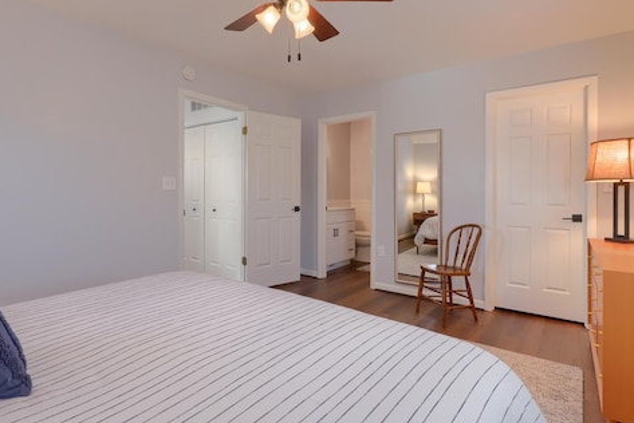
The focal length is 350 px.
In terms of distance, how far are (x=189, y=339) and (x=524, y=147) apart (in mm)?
3236

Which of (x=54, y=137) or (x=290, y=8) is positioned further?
(x=54, y=137)

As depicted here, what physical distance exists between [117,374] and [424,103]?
11.4 feet

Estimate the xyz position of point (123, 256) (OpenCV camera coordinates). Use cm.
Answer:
(-157, 36, 277)

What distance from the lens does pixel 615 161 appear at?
2272mm

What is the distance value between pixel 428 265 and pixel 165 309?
247cm

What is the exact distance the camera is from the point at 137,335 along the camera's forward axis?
1164mm

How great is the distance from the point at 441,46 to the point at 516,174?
1.35 metres

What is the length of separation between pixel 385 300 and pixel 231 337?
2716mm

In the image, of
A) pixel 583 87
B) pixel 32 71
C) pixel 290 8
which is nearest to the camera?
pixel 290 8

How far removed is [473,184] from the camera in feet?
11.0

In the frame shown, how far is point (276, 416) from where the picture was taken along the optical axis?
75 centimetres

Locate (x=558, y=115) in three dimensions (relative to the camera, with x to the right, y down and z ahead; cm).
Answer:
(207, -83, 303)

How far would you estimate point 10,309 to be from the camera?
55.1 inches

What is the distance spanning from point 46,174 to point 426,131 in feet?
10.8

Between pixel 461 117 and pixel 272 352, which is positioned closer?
pixel 272 352

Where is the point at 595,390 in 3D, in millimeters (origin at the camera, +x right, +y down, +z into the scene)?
(1559, 998, 2061)

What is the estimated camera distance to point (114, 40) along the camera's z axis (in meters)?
2.62

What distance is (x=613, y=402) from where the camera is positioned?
1.61 m

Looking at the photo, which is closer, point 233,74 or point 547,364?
point 547,364

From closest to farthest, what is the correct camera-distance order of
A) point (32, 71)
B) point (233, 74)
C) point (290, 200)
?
1. point (32, 71)
2. point (233, 74)
3. point (290, 200)

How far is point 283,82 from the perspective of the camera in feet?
12.8

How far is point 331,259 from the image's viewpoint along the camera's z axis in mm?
4863
